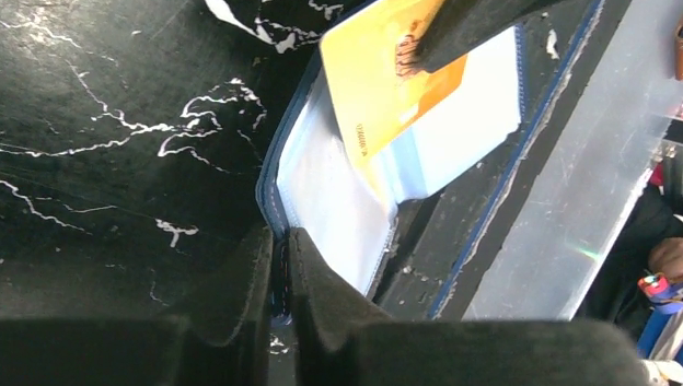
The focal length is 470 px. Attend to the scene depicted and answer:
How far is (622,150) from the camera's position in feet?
1.804

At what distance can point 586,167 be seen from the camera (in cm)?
46.7

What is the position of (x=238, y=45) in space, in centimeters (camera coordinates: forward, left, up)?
(13.7, 3.1, 4.4)

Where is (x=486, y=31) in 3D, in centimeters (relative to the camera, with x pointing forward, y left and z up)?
(13.5, -4.0, 4.5)

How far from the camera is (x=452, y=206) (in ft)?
0.975

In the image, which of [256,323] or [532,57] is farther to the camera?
[532,57]

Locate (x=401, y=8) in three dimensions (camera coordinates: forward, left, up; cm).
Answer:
(11.4, -1.4, 4.4)

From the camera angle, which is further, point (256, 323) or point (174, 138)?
point (174, 138)

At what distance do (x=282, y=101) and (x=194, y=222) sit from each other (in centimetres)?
5.0

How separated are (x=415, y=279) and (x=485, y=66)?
144 mm

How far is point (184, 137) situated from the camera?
135 mm

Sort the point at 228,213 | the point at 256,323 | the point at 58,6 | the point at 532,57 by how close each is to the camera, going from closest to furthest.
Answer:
the point at 256,323 → the point at 58,6 → the point at 228,213 → the point at 532,57

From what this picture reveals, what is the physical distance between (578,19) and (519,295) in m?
0.263

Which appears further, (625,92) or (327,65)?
(625,92)

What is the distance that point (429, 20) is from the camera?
127mm

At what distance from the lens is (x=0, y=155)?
101mm

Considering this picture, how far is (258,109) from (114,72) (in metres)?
0.050

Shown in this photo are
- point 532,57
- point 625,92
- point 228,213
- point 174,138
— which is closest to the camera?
point 174,138

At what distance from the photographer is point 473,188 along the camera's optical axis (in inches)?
12.10

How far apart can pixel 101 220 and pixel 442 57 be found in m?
0.108

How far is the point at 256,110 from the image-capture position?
15.2 cm

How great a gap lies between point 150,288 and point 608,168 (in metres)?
0.519

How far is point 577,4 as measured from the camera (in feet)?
1.027
